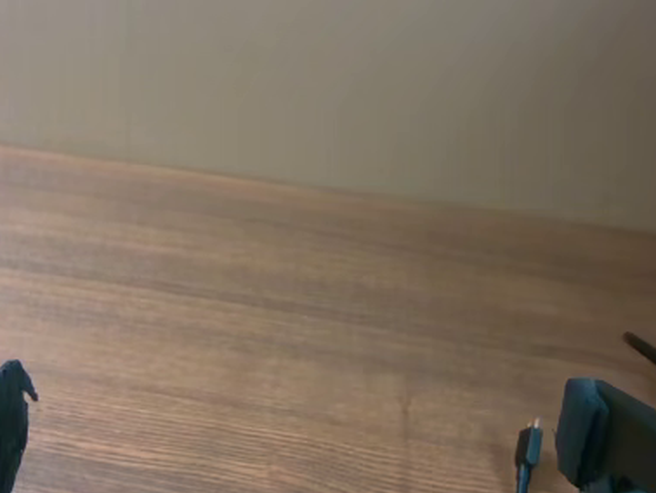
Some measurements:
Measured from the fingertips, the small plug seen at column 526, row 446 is twenty-seven centimetres away.
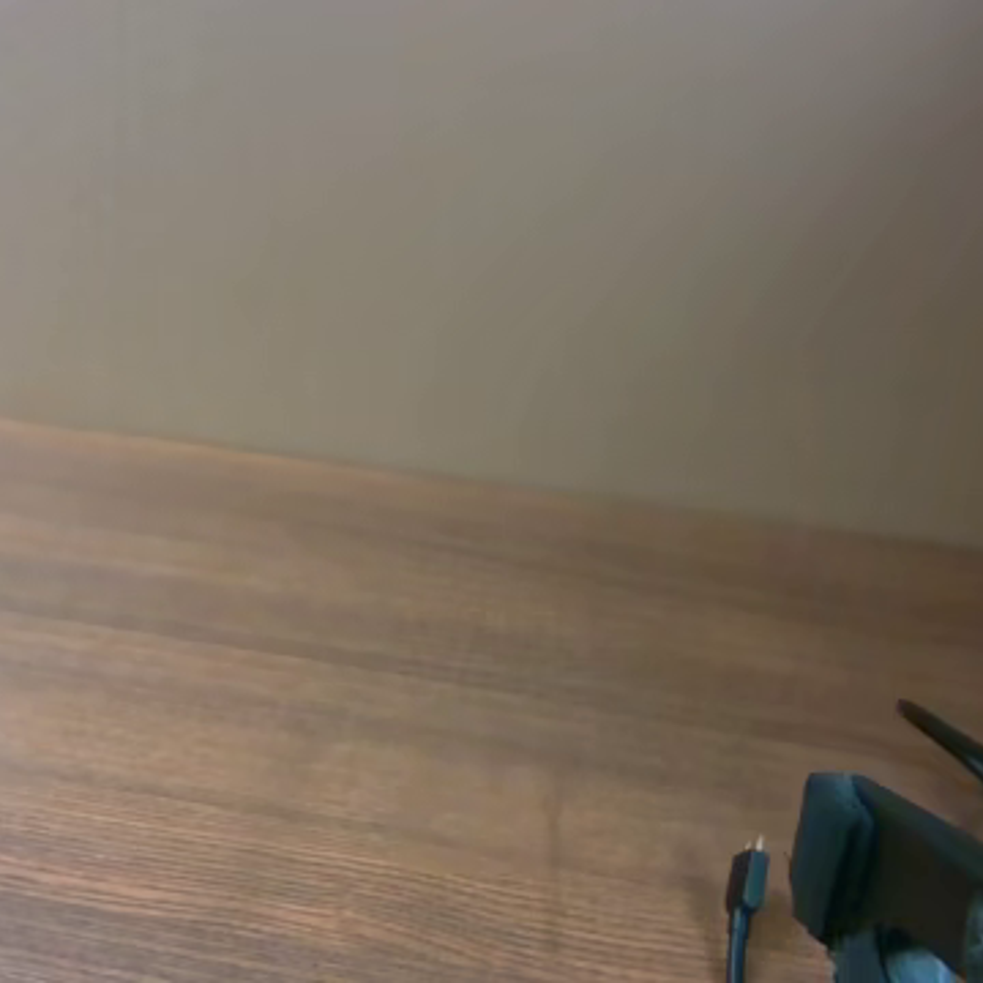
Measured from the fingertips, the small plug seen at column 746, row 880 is twenty-seven centimetres away.
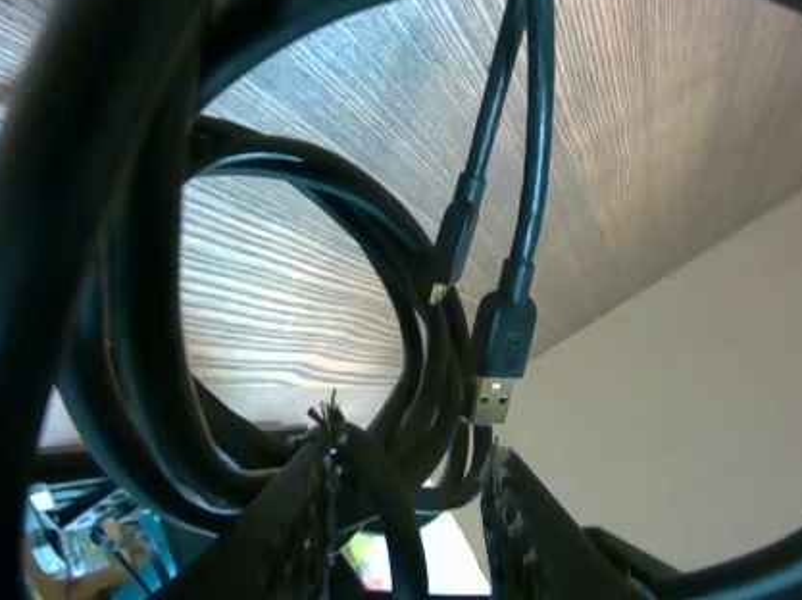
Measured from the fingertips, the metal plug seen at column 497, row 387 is seven centimetres away.
